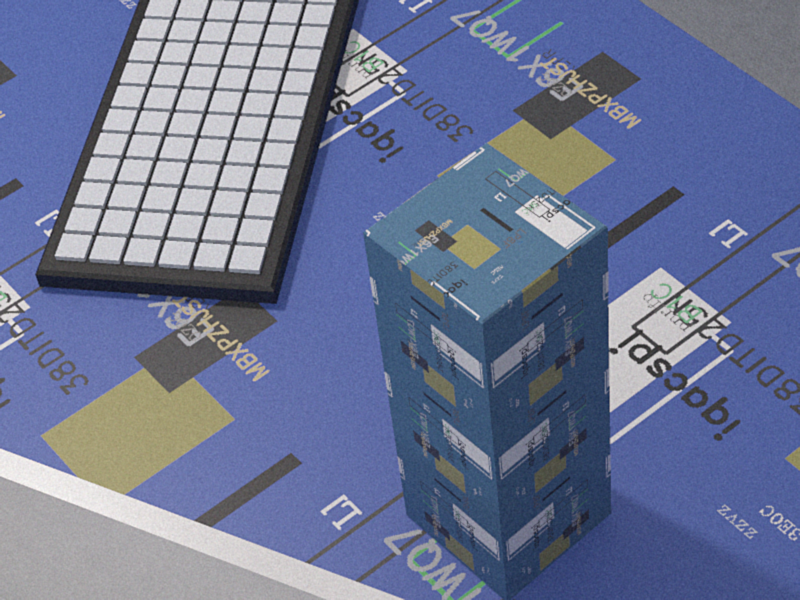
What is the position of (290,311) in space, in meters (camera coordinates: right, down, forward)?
(-0.057, 0.006, 1.014)

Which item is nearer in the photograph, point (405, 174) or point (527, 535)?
point (527, 535)

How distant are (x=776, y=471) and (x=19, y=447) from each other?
0.371 metres

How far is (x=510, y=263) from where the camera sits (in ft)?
2.478

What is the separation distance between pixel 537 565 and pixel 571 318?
0.508 feet

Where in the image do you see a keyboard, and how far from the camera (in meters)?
(201, 150), 1.073 meters

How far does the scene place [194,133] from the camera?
1.082m

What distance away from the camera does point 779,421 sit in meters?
0.941

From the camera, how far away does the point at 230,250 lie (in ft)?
3.369

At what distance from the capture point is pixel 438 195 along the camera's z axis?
78.2 centimetres

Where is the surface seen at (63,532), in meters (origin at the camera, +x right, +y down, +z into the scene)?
(-0.142, 0.098, 0.825)

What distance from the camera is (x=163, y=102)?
1.101m

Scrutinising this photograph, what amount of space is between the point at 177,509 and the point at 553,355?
0.782 feet

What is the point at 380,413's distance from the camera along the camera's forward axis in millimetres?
966

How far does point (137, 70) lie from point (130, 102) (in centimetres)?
2.6

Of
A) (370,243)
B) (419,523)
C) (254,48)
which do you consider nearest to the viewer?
(370,243)

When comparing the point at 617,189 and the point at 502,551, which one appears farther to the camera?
the point at 617,189

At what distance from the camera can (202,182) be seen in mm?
1057
